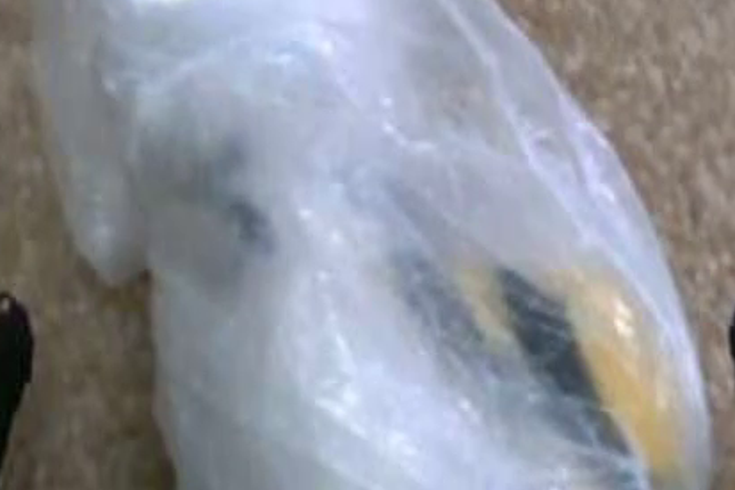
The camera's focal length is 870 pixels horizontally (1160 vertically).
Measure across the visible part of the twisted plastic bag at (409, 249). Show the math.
Actual size: about 5.0 cm
Edge pixels: (156, 350), (620, 167)
Apparent size = sqrt((620 - 156)^2 + (350 - 167)^2) = 499 px
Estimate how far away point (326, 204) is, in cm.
7.7
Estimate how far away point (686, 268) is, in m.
0.144
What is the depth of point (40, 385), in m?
0.133
